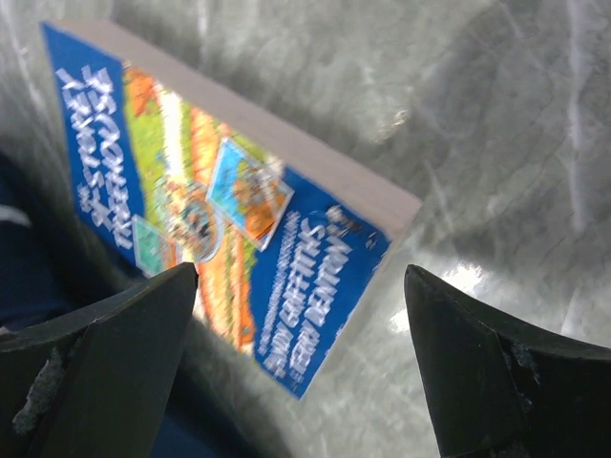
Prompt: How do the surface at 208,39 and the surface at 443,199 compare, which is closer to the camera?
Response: the surface at 443,199

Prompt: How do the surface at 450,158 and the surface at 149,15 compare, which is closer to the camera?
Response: the surface at 450,158

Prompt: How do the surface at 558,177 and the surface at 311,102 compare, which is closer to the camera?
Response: the surface at 558,177

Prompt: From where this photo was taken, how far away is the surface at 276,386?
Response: about 0.26 metres

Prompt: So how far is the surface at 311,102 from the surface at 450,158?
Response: about 0.06 metres

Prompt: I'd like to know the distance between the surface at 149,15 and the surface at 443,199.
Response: about 0.17 metres

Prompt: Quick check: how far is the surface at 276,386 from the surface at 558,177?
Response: about 0.21 metres

